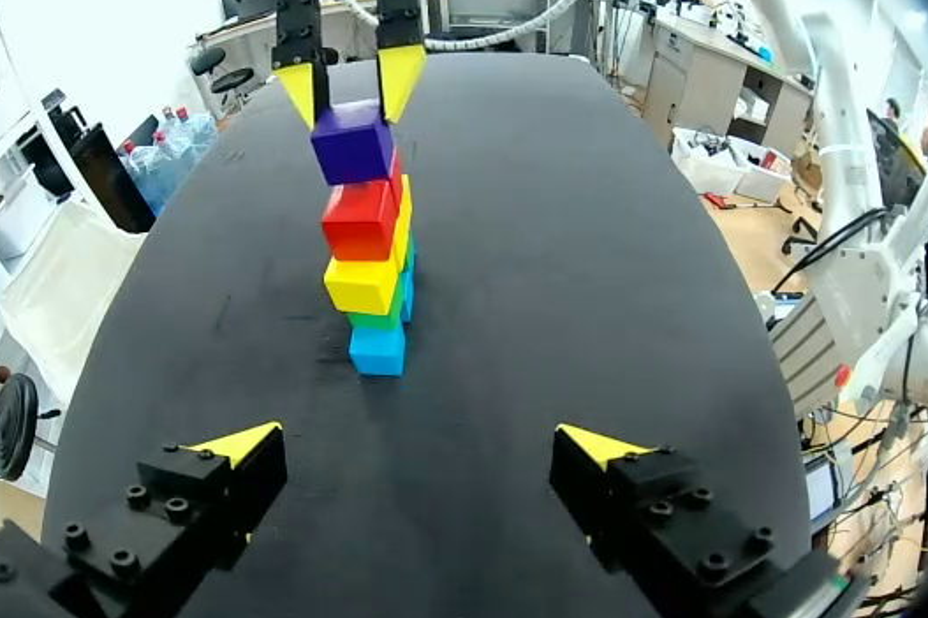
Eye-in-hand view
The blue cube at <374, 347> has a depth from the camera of 23.0 cm.
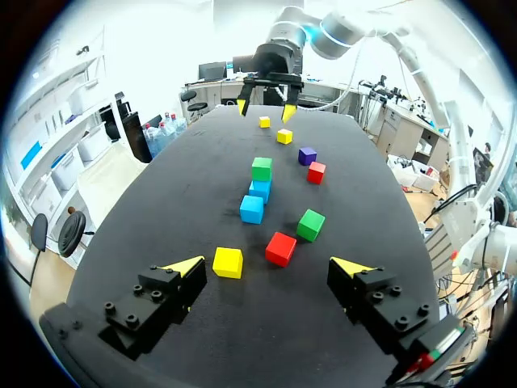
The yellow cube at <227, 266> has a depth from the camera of 18.5 cm.
